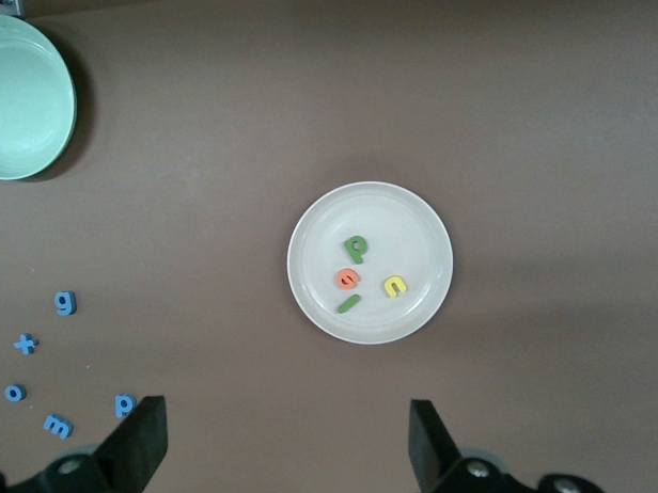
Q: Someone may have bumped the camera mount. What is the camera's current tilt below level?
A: around 82°
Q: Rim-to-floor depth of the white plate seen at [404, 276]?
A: around 0.8 in
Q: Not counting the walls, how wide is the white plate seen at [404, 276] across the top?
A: around 7.4 in
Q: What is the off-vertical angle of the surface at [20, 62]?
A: around 88°
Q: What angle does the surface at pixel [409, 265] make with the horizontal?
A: around 2°
